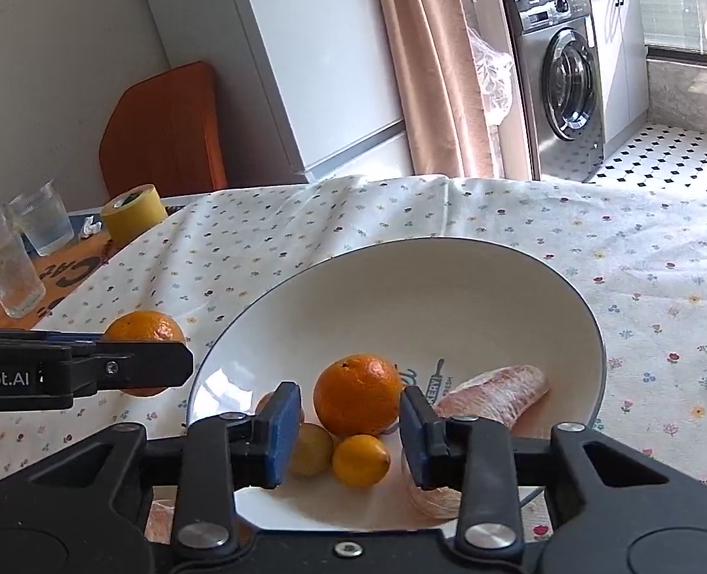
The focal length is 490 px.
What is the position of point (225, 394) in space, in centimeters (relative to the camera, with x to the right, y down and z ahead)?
(-6.9, 5.8, 25.6)

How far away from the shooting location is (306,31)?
37.51 inches

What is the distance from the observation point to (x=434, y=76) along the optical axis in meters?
1.12

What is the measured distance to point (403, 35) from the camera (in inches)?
42.59

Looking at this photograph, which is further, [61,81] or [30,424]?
[61,81]

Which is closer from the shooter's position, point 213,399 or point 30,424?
point 213,399

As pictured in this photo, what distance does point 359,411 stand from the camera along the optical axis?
0.723 feet

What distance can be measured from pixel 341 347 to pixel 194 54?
1.11 m

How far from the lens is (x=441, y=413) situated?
0.679 feet

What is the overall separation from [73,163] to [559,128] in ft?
5.33

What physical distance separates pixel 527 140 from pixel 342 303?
1458 mm

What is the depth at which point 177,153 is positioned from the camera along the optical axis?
1117mm

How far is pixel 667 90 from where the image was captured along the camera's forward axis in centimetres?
206.7

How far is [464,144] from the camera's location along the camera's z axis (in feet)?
4.13

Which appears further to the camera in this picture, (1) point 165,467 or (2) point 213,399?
(2) point 213,399

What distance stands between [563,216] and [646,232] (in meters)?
0.07

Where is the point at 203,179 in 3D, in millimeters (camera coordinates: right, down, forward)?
(-344, -247, 1069)

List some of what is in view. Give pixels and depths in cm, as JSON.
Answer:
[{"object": "white bowl", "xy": [465, 278], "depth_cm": 28.9}, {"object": "peeled segment", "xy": [495, 392], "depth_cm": 21.2}]
